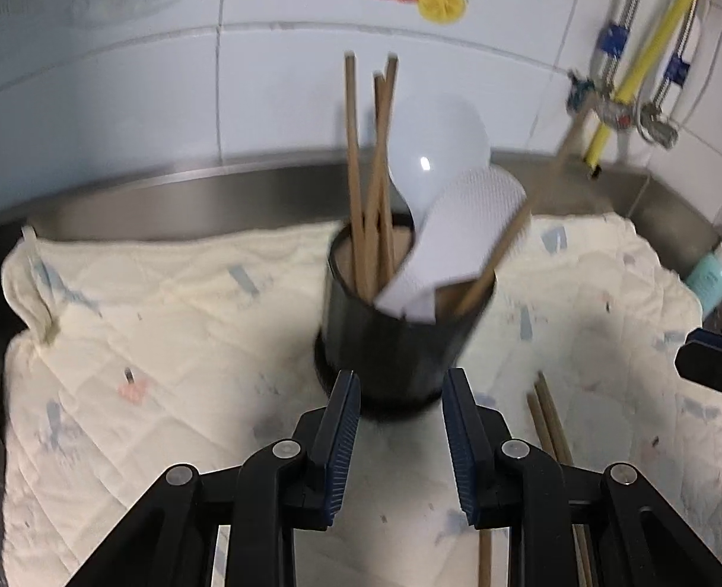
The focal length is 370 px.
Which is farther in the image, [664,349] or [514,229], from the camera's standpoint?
[664,349]

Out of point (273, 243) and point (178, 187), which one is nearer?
point (178, 187)

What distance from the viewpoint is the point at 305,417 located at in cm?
10.2

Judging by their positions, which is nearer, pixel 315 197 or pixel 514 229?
pixel 514 229

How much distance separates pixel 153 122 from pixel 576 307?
1.476 ft

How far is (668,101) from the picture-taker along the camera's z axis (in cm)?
36.5

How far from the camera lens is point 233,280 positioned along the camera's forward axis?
0.316m

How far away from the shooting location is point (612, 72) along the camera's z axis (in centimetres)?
27.5

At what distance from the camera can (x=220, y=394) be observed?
25.2 cm

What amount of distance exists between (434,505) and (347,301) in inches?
5.87

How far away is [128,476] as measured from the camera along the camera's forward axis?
0.637 ft

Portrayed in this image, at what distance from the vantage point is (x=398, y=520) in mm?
204

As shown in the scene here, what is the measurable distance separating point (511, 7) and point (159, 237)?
14.73 inches

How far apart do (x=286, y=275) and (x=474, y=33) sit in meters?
0.284

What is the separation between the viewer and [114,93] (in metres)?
0.200

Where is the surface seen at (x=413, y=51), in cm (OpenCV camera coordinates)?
(3.9, -20.4, 25.8)

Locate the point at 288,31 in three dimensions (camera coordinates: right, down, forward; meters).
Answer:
(-0.060, -0.193, 0.217)
